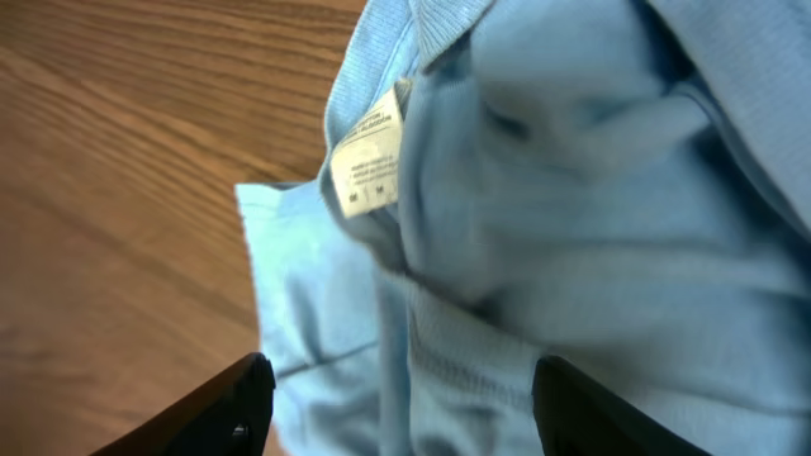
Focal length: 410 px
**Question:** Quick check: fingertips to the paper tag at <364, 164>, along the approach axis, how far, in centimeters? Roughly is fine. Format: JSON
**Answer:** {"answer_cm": 7}

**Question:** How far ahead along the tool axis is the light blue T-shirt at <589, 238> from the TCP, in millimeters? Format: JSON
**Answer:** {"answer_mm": 49}

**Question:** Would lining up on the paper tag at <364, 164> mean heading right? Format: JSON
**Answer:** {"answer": false}

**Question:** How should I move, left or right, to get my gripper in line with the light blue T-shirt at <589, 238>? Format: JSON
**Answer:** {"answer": "right"}

